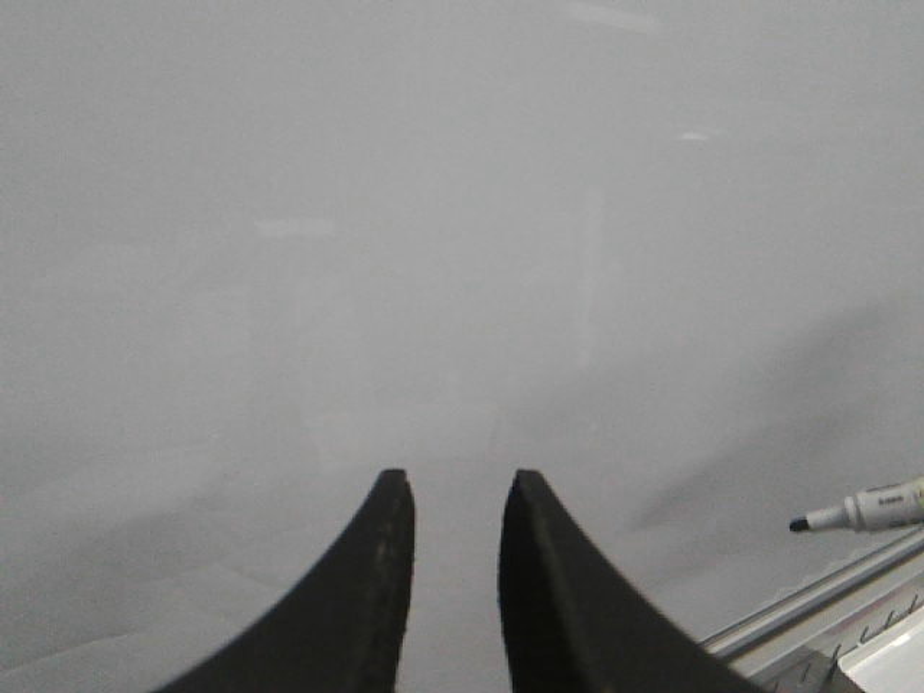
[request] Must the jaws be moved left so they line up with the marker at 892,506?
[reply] no
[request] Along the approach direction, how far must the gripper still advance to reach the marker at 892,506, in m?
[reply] 0.126 m from the fingertips.
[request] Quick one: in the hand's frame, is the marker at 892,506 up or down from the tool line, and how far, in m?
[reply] Shift 0.087 m down.
